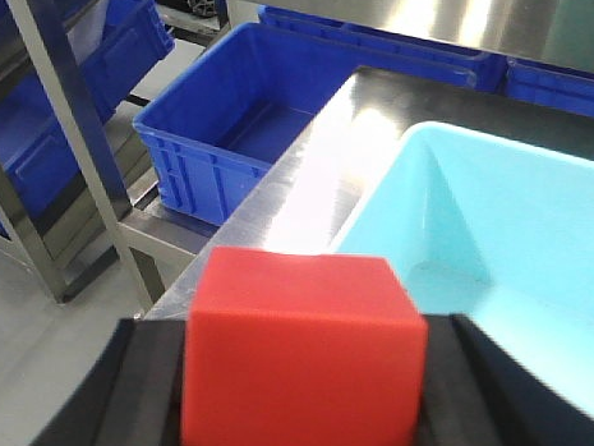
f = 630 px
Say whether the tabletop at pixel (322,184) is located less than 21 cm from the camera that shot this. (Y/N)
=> N
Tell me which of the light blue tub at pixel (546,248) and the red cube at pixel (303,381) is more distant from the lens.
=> light blue tub
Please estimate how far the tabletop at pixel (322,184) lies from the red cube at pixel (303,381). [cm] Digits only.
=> 35.1
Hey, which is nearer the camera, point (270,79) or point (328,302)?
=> point (328,302)
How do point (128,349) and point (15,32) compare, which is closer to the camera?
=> point (128,349)
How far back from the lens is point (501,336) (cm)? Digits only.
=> 36.0
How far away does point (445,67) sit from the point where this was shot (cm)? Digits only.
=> 91.9
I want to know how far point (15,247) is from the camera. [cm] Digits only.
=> 127.9
